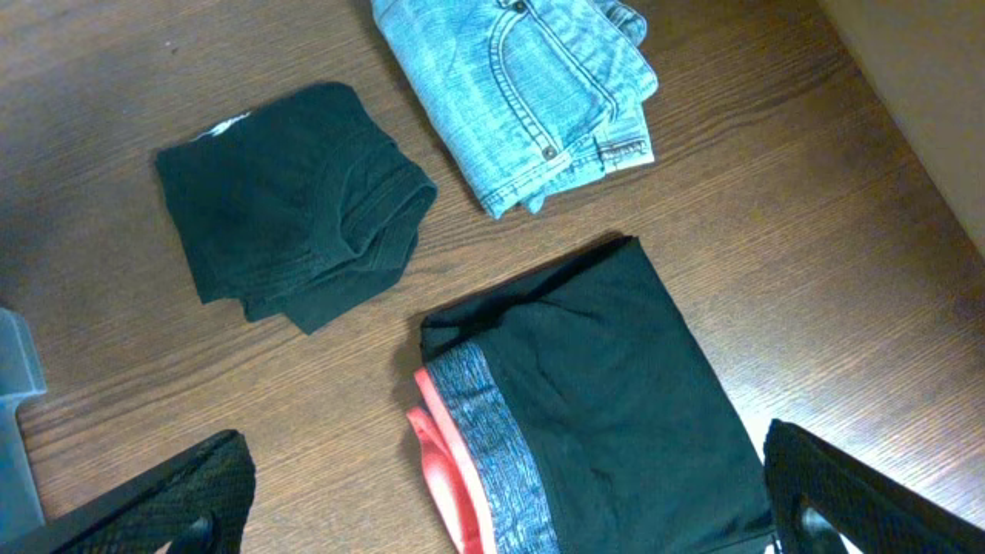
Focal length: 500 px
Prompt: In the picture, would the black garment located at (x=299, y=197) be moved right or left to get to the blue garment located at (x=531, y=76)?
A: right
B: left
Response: A: right

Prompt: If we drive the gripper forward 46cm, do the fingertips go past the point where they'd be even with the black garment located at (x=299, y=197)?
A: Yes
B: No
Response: A: Yes

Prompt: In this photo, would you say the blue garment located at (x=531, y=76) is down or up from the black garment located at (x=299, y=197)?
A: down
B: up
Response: B: up

